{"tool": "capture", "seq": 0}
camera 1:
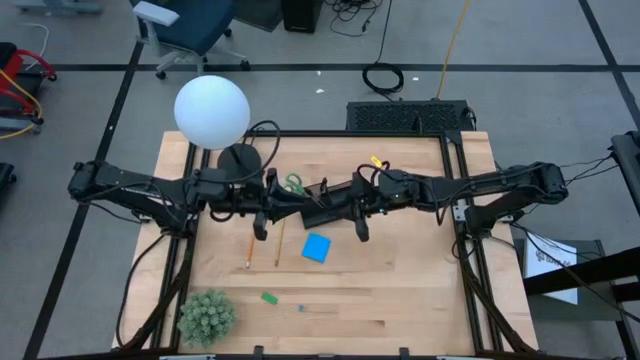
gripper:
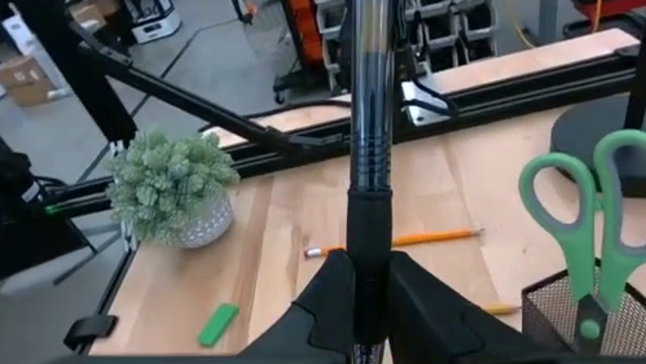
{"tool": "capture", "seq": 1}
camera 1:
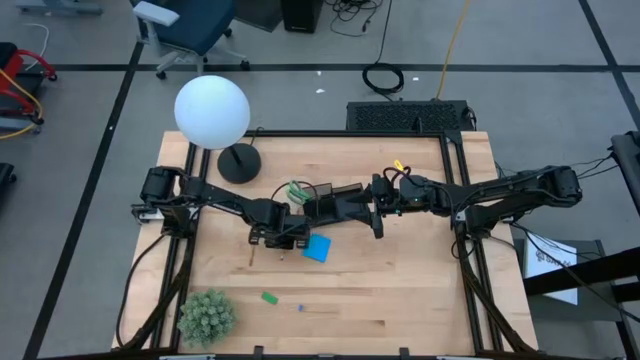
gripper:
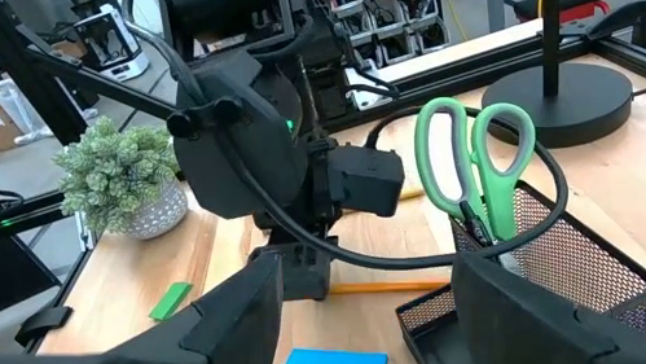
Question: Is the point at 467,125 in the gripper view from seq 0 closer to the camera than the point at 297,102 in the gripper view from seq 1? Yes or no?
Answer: no

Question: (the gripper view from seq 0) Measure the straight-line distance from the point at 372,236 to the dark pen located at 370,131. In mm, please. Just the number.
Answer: 25

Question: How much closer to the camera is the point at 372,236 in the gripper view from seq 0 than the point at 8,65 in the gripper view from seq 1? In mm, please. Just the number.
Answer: 427

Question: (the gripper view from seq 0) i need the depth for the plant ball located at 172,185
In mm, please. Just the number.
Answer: 459

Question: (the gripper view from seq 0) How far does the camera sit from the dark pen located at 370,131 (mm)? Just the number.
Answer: 99

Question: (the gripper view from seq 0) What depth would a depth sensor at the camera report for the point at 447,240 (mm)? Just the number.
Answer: 427

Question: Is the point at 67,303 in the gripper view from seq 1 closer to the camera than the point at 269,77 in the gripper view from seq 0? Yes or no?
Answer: yes

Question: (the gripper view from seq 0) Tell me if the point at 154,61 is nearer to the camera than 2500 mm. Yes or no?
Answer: no

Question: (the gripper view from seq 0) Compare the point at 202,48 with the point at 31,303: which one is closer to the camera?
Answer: point at 31,303

